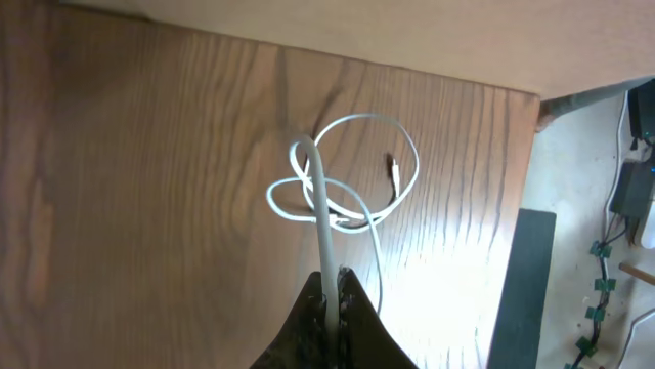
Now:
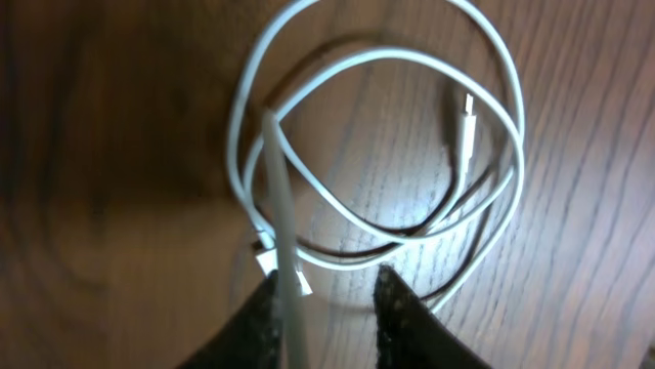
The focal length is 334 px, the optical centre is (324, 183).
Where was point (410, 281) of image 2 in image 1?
[379, 239]
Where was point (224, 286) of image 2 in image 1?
[299, 239]
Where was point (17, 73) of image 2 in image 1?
[232, 154]
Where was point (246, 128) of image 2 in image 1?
[311, 173]
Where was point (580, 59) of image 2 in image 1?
[440, 145]
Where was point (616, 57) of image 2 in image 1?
[454, 144]
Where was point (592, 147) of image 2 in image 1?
[452, 179]
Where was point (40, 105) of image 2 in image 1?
[237, 164]
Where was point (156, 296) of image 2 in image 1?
[270, 243]
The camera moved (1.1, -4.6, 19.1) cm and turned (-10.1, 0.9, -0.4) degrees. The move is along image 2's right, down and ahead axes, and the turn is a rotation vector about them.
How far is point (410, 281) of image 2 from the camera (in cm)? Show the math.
Same point in image 1: (379, 239)
Lens distortion: small
Corrected for the turn = (379, 239) rotated by (10.1, -0.9, 0.4) degrees = (373, 180)
Parallax in y = 180 - 281 = -101 px
Pixels from centre = 180 - 183 = -3 px
Depth = (focal length * move down - pixels from centre * move ahead) / parallax = (334 * (-4.6) - (-3) * 19.1) / (-101) = (-1536.4 - (-57.3)) / (-101) = -1479.1 / (-101) = 14.6 cm
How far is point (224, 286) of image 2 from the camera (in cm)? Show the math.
Same point in image 1: (299, 239)
Lens distortion: small
Corrected for the turn = (299, 239) rotated by (10.1, -0.9, 0.4) degrees = (294, 179)
Parallax in y = 179 - 286 = -107 px
Pixels from centre = 179 - 183 = -4 px
Depth = (focal length * move down - pixels from centre * move ahead) / parallax = (334 * (-4.6) - (-4) * 19.1) / (-107) = (-1536.4 - (-76.4)) / (-107) = -1460 / (-107) = 13.6 cm
